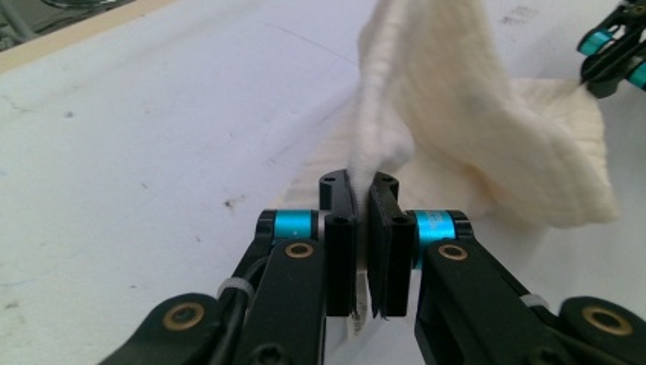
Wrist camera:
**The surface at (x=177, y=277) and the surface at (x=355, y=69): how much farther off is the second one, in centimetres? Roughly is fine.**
Roughly 11 cm

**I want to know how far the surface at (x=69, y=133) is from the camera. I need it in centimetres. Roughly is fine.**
Roughly 24 cm

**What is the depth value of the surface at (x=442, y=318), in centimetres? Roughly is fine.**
Roughly 7 cm

